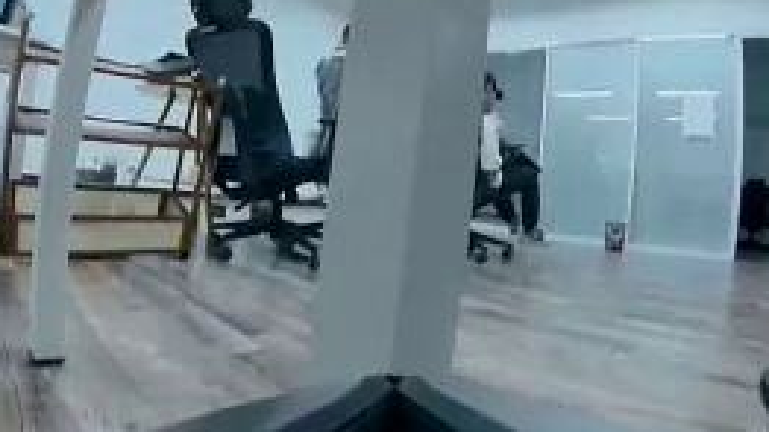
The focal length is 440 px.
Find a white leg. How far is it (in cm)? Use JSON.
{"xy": [424, 10], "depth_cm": 18.3}
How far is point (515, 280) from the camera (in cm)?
195.8
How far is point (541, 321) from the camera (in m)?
1.290
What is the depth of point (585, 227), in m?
4.716
